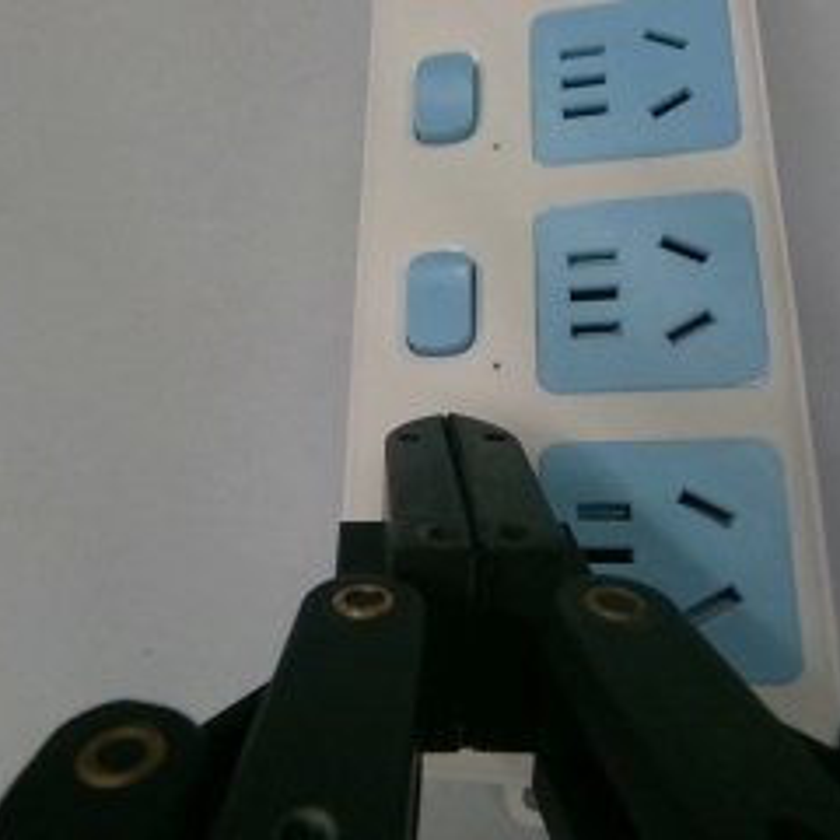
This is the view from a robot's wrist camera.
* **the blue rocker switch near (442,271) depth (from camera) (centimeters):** 12.9
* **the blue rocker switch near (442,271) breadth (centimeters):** 1.1
